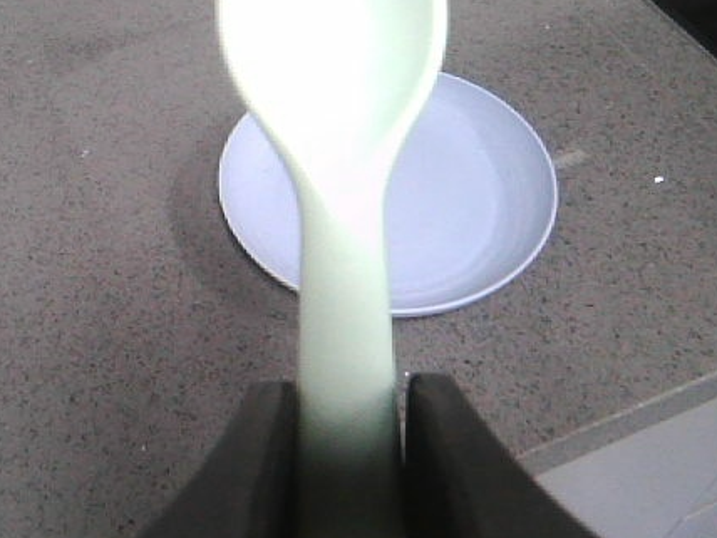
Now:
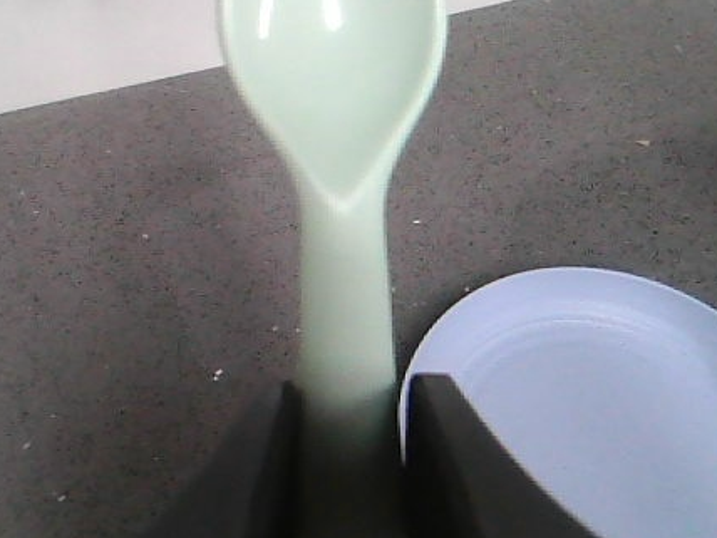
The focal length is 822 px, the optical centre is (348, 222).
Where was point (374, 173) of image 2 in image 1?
moved
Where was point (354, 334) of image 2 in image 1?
moved
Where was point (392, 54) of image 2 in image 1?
moved
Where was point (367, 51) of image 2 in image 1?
moved
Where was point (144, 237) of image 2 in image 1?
[32, 61]
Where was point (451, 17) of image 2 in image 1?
out of view
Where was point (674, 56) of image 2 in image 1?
out of view
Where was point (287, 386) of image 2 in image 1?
on the gripper
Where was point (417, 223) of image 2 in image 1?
hidden
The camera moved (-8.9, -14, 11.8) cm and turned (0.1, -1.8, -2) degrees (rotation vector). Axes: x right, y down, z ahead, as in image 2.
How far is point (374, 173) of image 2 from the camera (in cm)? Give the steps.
Same point in image 1: it moved, so can't triangulate
Depth ≈ 12.4 cm
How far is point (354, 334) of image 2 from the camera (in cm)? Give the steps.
Same point in image 1: it moved, so can't triangulate
Depth ≈ 11.4 cm
